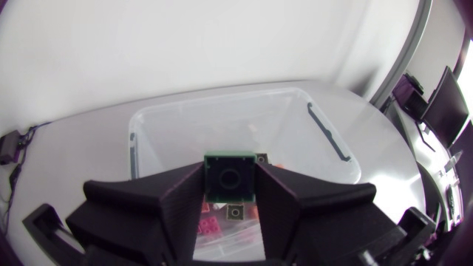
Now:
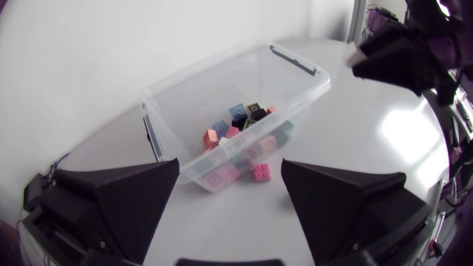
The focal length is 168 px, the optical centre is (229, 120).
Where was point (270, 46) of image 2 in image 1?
[308, 104]
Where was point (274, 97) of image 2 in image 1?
[287, 155]
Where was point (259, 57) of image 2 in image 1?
[291, 108]
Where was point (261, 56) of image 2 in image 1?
[293, 108]
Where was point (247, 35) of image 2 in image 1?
[276, 63]
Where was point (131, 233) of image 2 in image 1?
on the gripper
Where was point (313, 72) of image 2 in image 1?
[345, 159]
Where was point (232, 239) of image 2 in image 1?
out of view
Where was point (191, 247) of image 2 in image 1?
out of view
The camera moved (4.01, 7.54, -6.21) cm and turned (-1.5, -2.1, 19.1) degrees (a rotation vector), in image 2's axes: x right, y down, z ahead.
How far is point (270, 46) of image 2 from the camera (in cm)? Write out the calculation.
Match in image 1: (308, 104)
Lens distortion: too large to triangulate
Estimated depth ≈ 32.3 cm
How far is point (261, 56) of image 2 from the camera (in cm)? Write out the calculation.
Match in image 1: (293, 108)
Lens distortion: small
Corrected for the turn = (293, 108) rotated by (1.5, 2.1, -19.1) degrees = (292, 82)
Disparity in x = 292 - 261 = 31 px
Pixels from centre = 292 - 229 = 63 px
Depth = (focal length × move right - pixels from centre × move ahead) / disparity = (168 × 4.01 - 63 × (-6.21)) / 31 = (673.68 - (-391.23)) / 31 = 1064.91 / 31 = 34.4 cm
